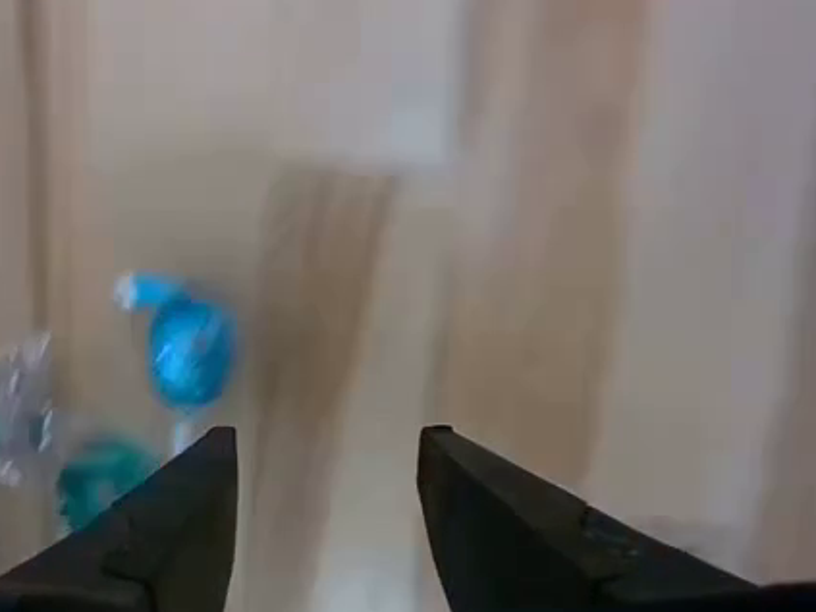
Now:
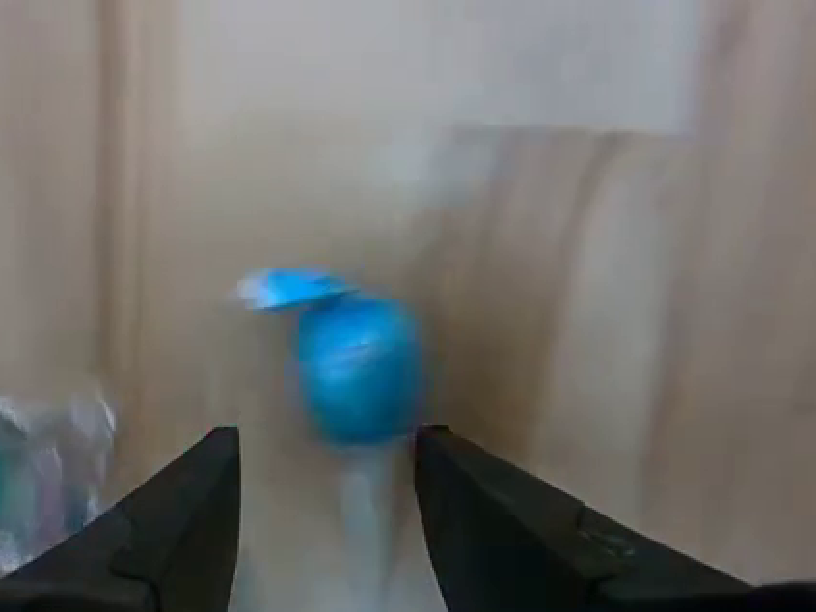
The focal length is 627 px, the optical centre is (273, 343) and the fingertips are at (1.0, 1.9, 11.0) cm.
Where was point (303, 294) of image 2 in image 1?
[154, 300]
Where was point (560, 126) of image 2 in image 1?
[360, 164]
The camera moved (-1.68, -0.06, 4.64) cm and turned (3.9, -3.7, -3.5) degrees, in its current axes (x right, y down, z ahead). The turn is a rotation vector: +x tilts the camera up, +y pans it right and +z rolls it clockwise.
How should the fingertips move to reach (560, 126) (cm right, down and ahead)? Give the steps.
Same point in image 1: (360, 164)
Lens distortion: small
Corrected for the turn = (360, 164) rotated by (-3.9, 3.7, 3.5) degrees = (409, 214)
Shift in x = 409 − 560 = -151 px
Pixels from centre = 409 − 273 = 136 px
Depth = (focal length × move right − pixels from centre × move ahead) ÷ shift = (627 × (-1.68) − 136 × 4.64) ÷ (-151) = (-1053.36 − 631.04) ÷ (-151) = -1684.4 ÷ (-151) = 11.2 cm
Right of the camera = (x − centre x) × depth ÷ focal length = (560 − 273) × 11.2 ÷ 627 = 5.1 cm
Down from the camera = (y − centre y) × depth ÷ focal length = (126 − 343) × 11.2 ÷ 627 = -3.9 cm
Offset = (right, down, depth) − fingertips = (5.1, -3.9, 11.2) − (1.0, 1.9, 11.0) = (4.1, -5.8, 0.2) cm
Would the fingertips close on that exact spot? no
